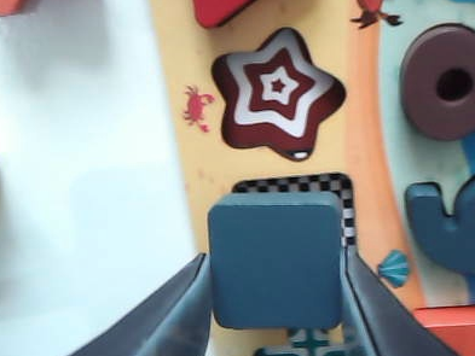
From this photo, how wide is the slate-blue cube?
28 mm
